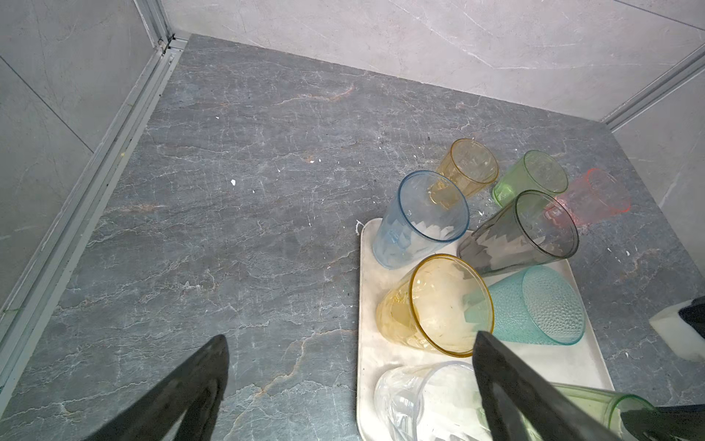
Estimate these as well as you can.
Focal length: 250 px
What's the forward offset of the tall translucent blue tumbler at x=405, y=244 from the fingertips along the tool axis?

Around 17.3 centimeters

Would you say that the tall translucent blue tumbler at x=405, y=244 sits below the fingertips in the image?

No

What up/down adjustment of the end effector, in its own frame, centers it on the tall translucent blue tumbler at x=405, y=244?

Down by 7.2 centimeters

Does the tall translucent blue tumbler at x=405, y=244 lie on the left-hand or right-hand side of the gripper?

Right

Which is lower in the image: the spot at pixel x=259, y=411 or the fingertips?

The spot at pixel x=259, y=411

